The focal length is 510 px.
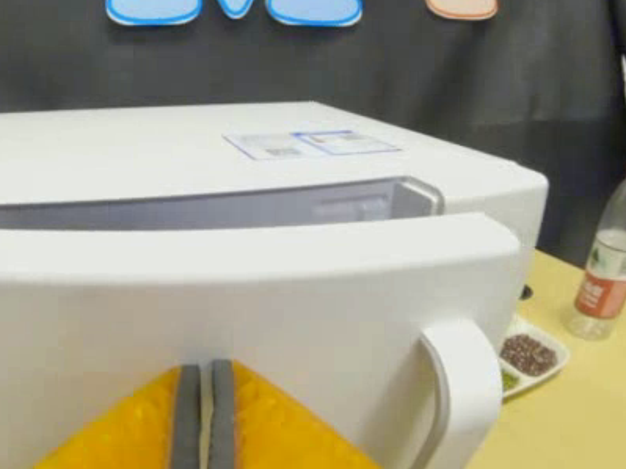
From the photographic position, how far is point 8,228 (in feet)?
0.54

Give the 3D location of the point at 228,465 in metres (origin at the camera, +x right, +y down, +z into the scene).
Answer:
(-0.015, 0.058, 0.098)

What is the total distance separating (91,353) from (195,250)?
1.93 inches

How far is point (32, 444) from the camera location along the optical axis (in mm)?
147

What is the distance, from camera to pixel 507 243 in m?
0.18

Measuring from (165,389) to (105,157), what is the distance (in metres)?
0.15

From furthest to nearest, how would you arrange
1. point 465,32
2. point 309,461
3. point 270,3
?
point 465,32, point 270,3, point 309,461

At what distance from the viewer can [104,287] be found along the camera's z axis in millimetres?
132

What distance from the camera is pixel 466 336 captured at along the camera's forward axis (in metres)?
0.17

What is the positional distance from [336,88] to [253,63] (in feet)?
0.45

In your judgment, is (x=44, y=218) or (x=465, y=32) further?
(x=465, y=32)

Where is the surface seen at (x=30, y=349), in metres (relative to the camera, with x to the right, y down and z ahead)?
(-0.082, 0.044, 0.132)

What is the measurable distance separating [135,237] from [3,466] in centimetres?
12.1

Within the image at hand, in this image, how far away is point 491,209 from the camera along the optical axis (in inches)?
9.22

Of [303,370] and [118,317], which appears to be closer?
[118,317]

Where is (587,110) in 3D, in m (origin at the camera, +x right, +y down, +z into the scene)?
(0.593, -0.256, 0.920)

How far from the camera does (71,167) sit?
0.707 feet

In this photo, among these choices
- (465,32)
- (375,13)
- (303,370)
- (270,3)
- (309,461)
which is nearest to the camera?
(309,461)

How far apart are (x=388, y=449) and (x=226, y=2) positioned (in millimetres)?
588

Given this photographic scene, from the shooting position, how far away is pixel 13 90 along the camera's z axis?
0.47 meters

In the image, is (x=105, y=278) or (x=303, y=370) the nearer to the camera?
(x=105, y=278)

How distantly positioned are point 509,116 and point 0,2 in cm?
83.7

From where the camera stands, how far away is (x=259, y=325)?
5.98 inches
